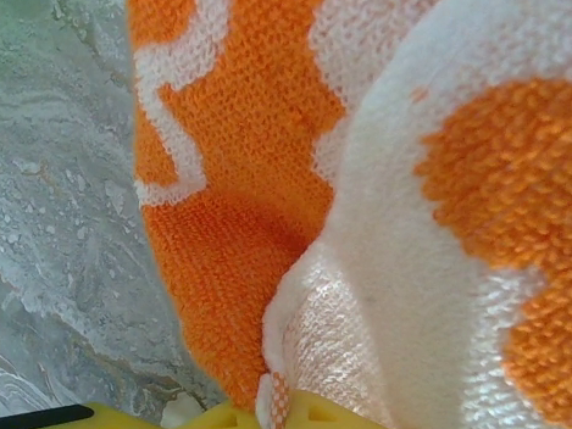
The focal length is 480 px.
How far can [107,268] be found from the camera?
0.509ft

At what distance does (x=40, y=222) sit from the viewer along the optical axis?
16.8 cm

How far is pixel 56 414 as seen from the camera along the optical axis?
128mm

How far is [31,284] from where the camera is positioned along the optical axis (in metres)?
0.17

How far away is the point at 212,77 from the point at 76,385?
136mm

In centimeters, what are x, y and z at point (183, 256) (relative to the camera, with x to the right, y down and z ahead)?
(-2.1, 0.9, 9.5)

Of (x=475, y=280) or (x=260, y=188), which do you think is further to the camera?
(x=260, y=188)

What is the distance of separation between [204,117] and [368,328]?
4.9 cm

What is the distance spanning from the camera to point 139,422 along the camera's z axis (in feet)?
0.45

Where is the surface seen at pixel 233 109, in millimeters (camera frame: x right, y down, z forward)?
(-10, -19, 89)

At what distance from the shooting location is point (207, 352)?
0.288 feet

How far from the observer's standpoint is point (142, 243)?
0.15 metres

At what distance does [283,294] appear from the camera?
0.286 feet

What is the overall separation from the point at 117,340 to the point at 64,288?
29mm

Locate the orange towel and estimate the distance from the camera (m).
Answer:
(240,191), 0.095 m

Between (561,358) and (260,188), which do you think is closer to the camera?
(561,358)

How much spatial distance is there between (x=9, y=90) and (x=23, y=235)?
0.05 meters

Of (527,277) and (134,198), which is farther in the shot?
(134,198)
